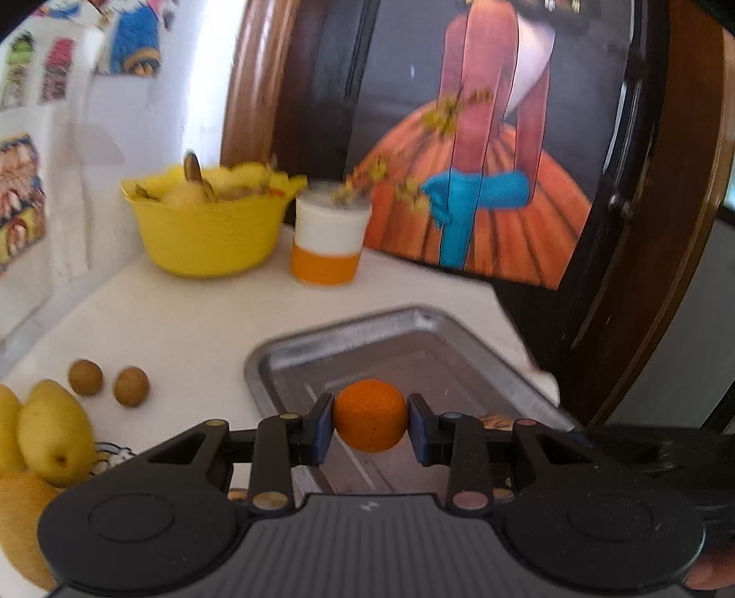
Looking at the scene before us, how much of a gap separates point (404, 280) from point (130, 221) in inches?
14.07

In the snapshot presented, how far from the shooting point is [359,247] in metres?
0.365

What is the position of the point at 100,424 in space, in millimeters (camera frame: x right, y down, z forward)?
(-179, 70, 165)

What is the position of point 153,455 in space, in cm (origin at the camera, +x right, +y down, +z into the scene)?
(-5.6, 3.6, 7.0)

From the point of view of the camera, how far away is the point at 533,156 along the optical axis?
2.010 feet

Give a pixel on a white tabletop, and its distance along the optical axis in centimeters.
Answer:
[184,322], 27.4 centimeters

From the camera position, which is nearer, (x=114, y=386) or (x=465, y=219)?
(x=114, y=386)

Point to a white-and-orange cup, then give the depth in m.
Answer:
(329, 246), 0.341 m

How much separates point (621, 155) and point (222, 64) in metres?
0.864

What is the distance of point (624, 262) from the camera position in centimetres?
68.1

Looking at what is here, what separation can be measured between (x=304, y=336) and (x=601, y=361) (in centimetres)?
81.3

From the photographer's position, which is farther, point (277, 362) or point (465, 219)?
point (465, 219)

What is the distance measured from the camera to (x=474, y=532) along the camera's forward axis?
49mm

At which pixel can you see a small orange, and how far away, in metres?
[370, 422], 0.121 metres

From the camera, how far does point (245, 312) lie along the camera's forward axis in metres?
0.306

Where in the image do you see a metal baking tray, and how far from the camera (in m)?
[276, 354], 0.255 m

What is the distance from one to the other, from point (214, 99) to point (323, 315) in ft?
1.157

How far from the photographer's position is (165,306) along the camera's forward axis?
0.939 ft

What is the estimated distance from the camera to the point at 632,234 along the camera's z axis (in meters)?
0.655

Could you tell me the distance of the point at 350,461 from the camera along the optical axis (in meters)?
0.196

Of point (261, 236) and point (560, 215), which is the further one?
point (560, 215)
